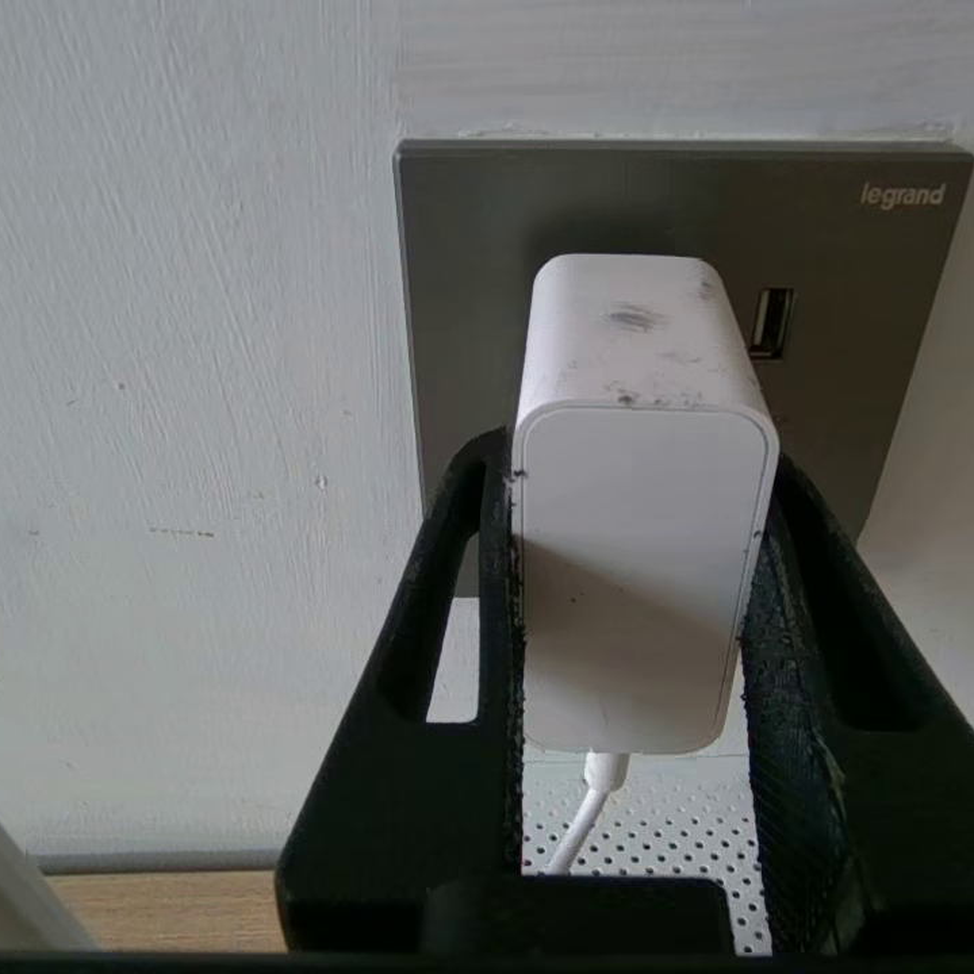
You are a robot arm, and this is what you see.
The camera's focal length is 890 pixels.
The width across the small white cube-shaped plastic adapter at (641, 540) works out to 1.1 inches.
The longest visible dimension of the small white cube-shaped plastic adapter at (641, 540) is 2.7 inches.
The z-distance from the camera to the square dark-grey wall socket plate at (870, 326) is 5.7 inches.
The camera sees the small white cube-shaped plastic adapter at (641, 540) at a depth of 4.1 inches.
